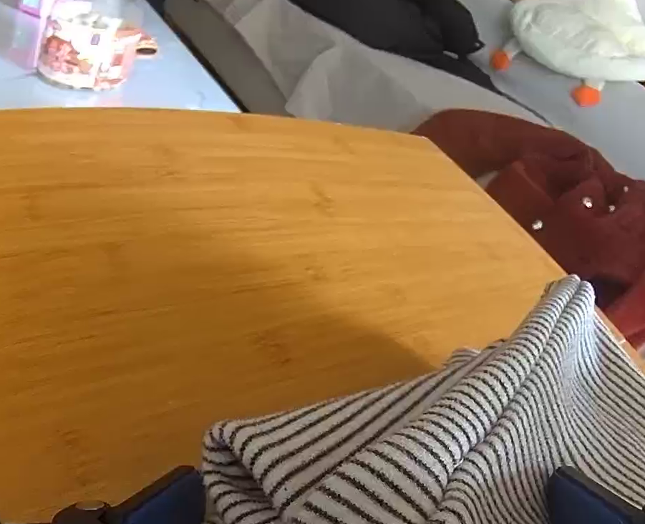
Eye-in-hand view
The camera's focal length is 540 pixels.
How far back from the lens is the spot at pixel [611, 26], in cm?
132.6 cm
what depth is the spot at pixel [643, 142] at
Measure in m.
1.236 m
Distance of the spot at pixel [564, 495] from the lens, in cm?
11.1 cm
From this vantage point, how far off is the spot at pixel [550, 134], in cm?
91.9 cm
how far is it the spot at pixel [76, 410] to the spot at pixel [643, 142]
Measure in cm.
147.6 cm
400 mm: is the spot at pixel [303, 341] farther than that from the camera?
No
